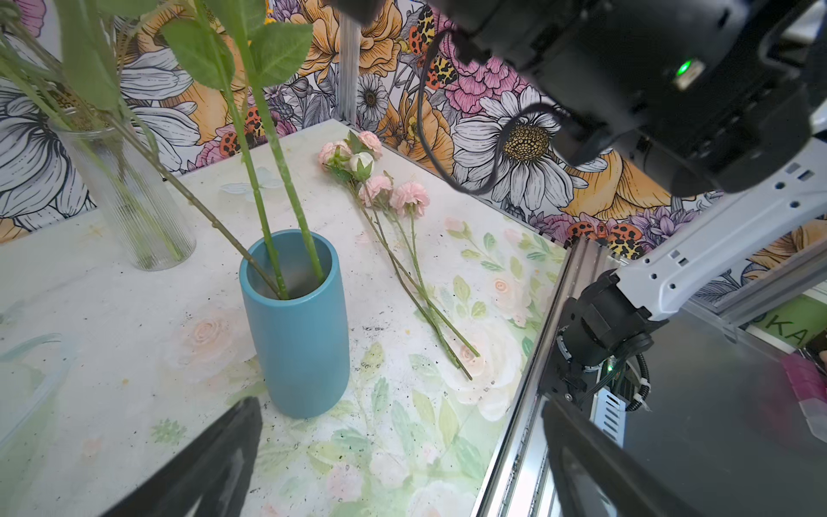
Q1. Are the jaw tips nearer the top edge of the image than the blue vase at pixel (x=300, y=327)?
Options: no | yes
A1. no

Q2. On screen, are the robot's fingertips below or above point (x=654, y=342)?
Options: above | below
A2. below

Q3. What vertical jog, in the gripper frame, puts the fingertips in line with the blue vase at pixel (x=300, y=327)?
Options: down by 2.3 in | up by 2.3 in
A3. down by 2.3 in

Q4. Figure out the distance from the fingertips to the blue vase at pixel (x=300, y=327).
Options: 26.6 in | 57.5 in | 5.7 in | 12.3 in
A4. 5.7 in

